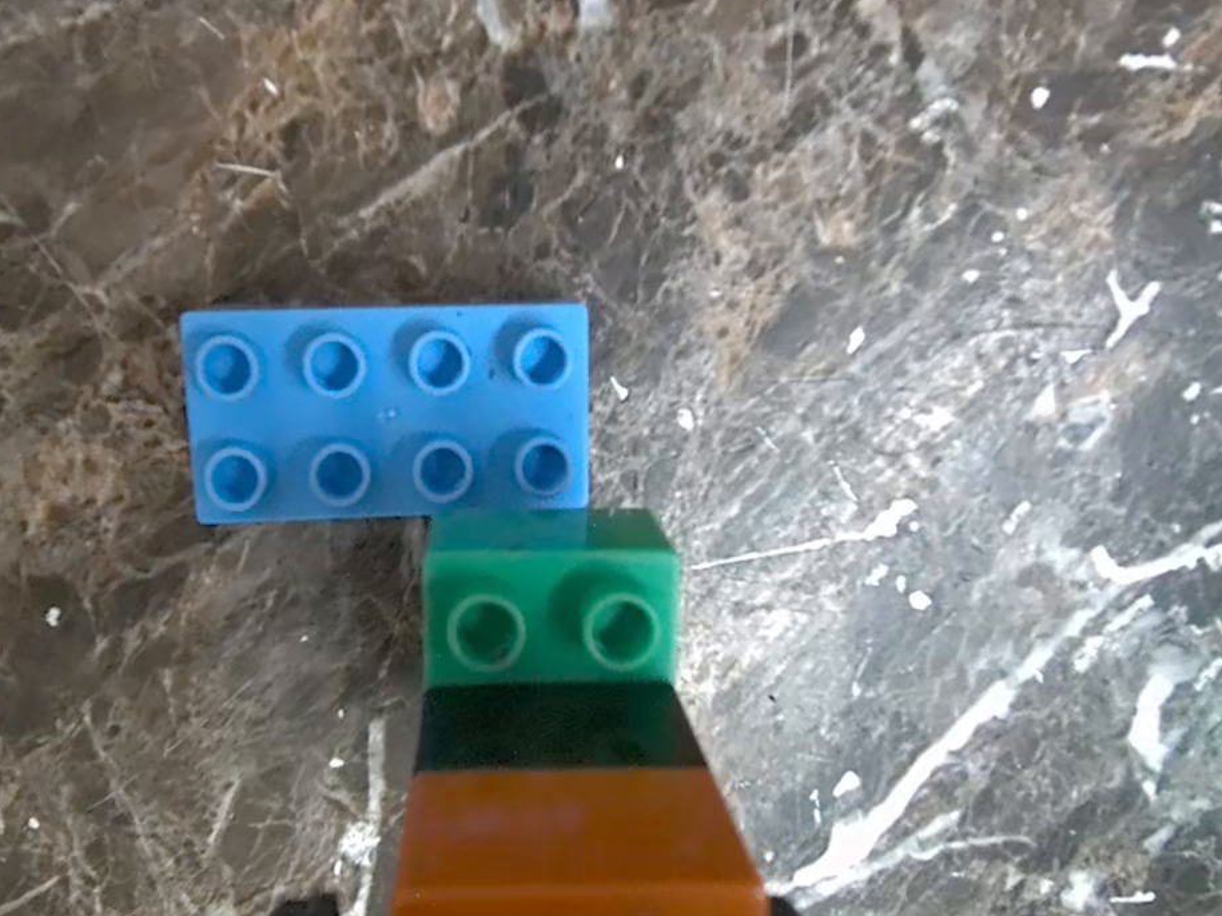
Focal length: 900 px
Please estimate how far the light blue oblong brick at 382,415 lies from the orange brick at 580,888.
About 0.08 metres, straight-line.
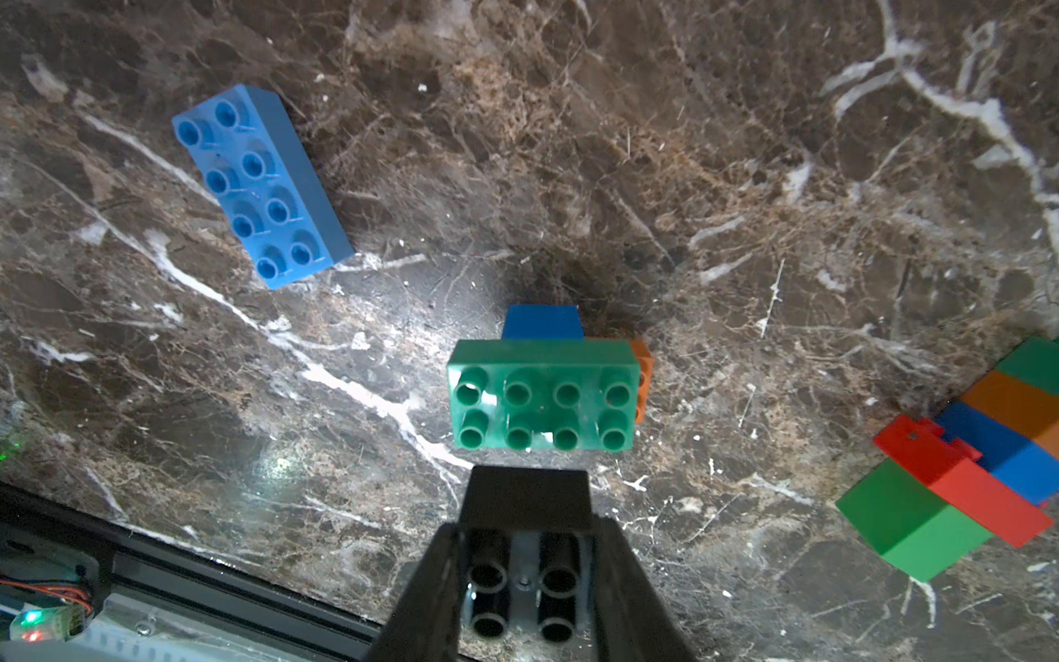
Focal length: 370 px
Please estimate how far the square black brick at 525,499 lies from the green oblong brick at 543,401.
About 0.04 metres, straight-line.
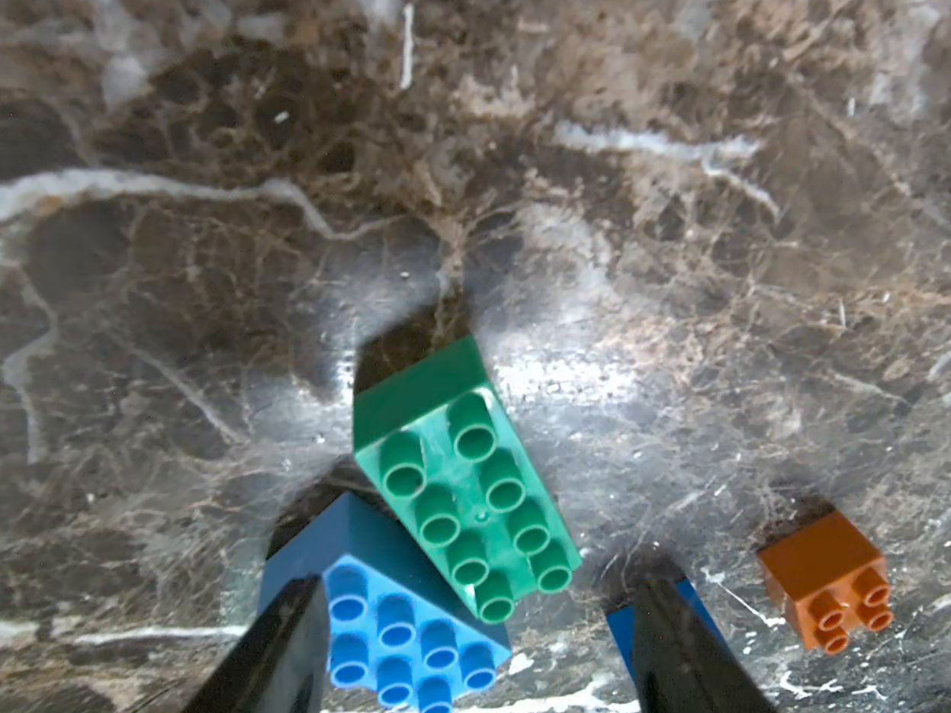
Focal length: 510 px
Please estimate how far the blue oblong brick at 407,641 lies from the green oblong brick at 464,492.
About 0.04 metres, straight-line.
